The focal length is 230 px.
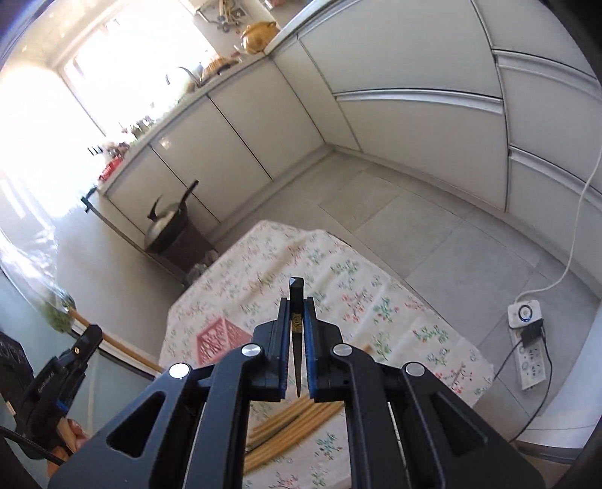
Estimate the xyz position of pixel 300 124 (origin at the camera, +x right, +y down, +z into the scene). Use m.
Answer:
(0.020, -0.729, 1.220)

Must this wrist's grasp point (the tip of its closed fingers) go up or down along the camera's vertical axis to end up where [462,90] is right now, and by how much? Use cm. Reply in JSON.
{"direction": "up", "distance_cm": 39.2}

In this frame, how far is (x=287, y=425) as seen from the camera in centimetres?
27.9

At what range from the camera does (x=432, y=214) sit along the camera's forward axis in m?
0.703

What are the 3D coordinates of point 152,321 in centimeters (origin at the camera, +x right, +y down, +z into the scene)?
(-63.6, 31.7, 83.7)

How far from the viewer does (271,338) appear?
0.278 ft

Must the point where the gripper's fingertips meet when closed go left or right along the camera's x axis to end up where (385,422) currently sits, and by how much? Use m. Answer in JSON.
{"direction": "right", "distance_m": 0.020}

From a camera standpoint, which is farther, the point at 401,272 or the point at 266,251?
the point at 401,272

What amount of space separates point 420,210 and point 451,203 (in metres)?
0.126

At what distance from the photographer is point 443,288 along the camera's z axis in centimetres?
53.5

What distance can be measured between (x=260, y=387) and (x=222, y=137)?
1289 millimetres

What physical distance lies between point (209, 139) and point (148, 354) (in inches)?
41.68

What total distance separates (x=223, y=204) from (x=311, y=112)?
2.434ft

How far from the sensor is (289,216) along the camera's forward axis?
1171 mm

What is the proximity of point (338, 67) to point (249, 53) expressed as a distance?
652mm

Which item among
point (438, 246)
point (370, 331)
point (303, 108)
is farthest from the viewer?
point (303, 108)

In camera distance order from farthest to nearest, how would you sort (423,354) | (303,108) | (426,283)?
(303,108) → (426,283) → (423,354)

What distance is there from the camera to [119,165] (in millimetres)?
934

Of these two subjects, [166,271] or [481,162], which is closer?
[481,162]

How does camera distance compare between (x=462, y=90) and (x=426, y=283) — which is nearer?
(x=462, y=90)

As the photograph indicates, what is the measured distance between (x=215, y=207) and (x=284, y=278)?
0.976 metres

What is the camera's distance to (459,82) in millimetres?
315

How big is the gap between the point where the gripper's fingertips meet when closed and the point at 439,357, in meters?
0.237

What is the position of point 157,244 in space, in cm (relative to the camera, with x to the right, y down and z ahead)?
(-65.7, -2.2, 95.3)

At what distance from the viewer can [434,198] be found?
74.1 cm

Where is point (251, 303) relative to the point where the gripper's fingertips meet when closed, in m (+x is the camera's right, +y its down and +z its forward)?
(-0.102, 0.084, 0.365)

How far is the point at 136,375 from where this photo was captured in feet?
1.586
